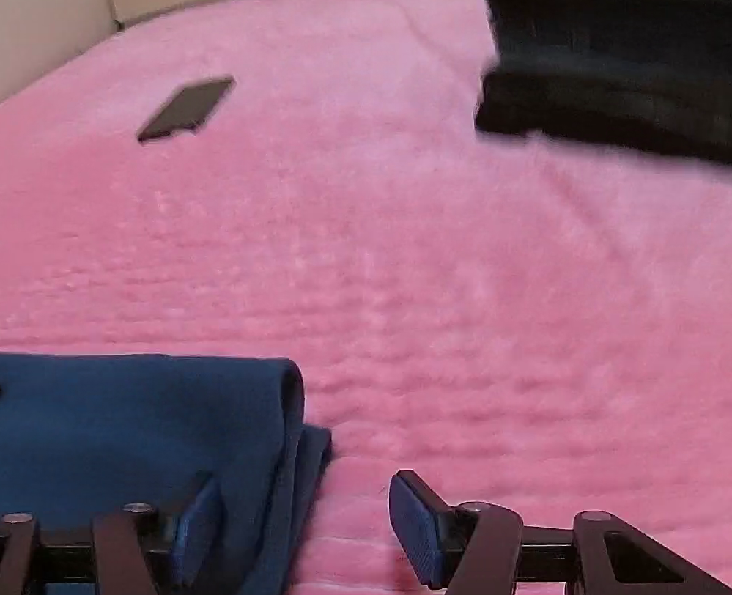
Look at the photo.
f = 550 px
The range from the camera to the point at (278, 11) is 106 cm.
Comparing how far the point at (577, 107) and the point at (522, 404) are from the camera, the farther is the point at (577, 107).
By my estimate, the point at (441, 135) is 48 cm from the camera.
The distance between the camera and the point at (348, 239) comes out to 37 cm.
